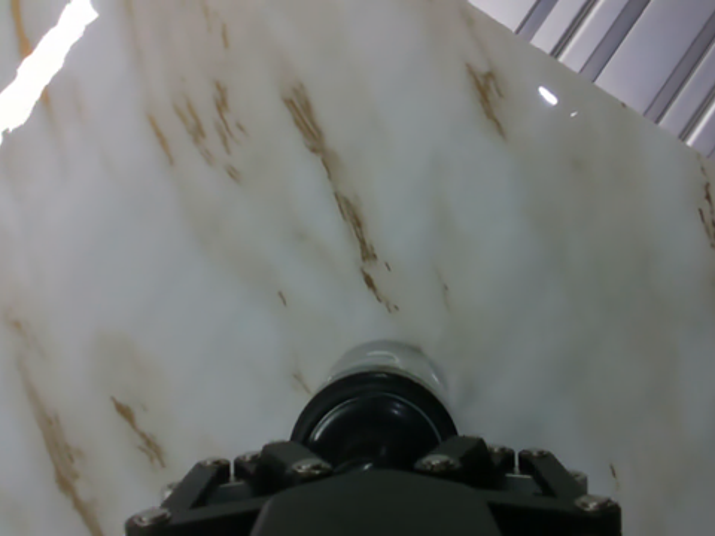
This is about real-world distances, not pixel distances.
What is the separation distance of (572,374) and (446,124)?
14.7 centimetres

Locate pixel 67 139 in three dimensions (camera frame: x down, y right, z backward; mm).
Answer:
(-68, -153, -364)

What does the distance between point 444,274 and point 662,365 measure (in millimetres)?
122

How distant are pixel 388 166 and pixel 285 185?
55 millimetres

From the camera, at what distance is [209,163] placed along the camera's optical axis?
0.360 metres

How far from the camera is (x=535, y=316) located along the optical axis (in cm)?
35.0

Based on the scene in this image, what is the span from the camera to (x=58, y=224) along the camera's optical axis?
36.4 cm

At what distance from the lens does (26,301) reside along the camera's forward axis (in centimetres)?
36.6

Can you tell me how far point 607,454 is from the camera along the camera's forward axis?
1.142 ft

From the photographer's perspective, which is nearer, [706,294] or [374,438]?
[374,438]

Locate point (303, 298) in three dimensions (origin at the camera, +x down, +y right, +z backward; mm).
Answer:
(16, -29, -358)

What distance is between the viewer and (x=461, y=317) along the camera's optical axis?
0.353 m

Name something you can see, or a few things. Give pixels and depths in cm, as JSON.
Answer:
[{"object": "lid", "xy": [373, 422], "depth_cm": 22.5}]

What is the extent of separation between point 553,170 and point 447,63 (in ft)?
0.260

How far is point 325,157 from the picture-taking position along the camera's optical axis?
357 millimetres

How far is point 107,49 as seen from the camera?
36.2 centimetres

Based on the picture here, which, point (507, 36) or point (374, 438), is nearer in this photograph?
point (374, 438)
